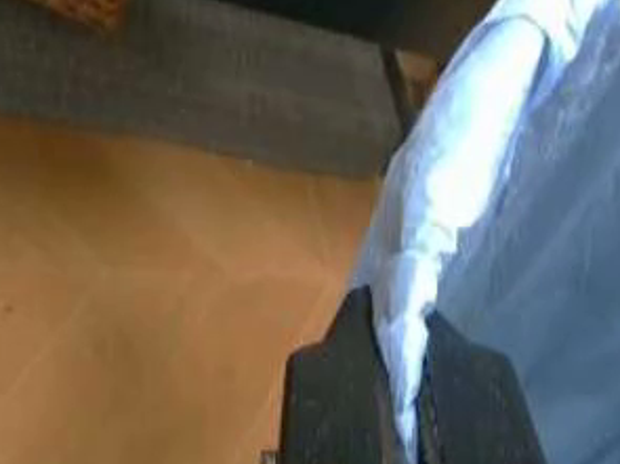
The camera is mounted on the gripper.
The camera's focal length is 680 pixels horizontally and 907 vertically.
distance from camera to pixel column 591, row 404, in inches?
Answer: 8.6 in
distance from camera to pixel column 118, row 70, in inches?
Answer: 42.2 in
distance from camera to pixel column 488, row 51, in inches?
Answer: 4.9 in
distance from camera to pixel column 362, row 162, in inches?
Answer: 52.3 in
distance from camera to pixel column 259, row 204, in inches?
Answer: 47.5 in
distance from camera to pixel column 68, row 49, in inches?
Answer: 40.9 in
